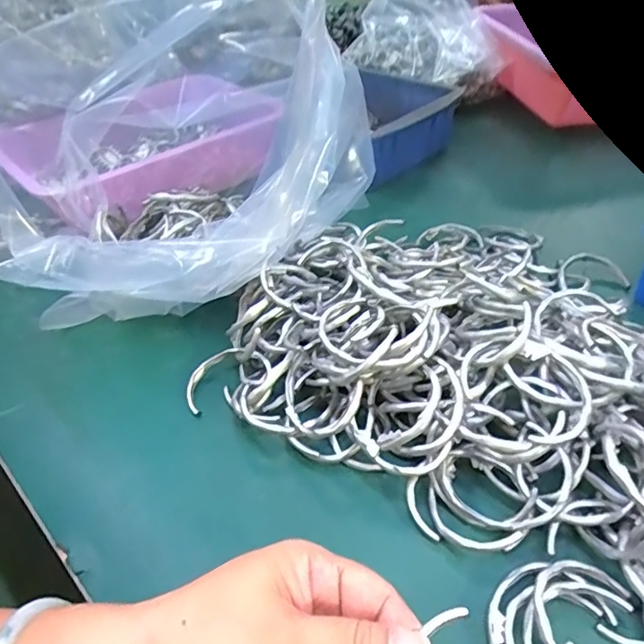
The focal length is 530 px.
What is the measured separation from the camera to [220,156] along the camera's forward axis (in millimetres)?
579

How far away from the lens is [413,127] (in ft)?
1.94

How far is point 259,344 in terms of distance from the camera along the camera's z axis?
1.230 ft

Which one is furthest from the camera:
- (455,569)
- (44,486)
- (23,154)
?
(23,154)

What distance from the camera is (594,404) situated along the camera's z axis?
288 mm

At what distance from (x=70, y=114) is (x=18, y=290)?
0.588 feet

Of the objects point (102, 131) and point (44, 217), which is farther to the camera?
point (44, 217)

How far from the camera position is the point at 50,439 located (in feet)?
1.18

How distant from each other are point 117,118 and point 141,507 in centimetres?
33.9

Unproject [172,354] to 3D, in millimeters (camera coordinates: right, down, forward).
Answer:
(-119, 26, 413)

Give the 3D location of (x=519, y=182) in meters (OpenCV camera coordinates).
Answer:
(0.229, -0.163, 0.623)

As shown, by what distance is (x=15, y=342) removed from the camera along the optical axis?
43.2 cm

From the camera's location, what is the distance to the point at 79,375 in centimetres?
40.3

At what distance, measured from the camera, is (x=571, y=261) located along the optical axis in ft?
1.51

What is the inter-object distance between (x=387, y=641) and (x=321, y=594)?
3.1 centimetres

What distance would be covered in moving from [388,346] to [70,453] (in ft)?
0.74

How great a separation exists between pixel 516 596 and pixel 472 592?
21 mm

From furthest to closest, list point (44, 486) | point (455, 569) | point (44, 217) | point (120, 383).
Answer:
point (44, 217)
point (120, 383)
point (44, 486)
point (455, 569)

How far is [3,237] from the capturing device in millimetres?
545

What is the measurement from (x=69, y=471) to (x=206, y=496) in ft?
0.31

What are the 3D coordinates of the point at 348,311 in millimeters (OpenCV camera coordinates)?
(17, -7, 350)

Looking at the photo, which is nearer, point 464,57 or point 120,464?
point 120,464

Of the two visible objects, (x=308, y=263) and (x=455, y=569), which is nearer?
(x=455, y=569)
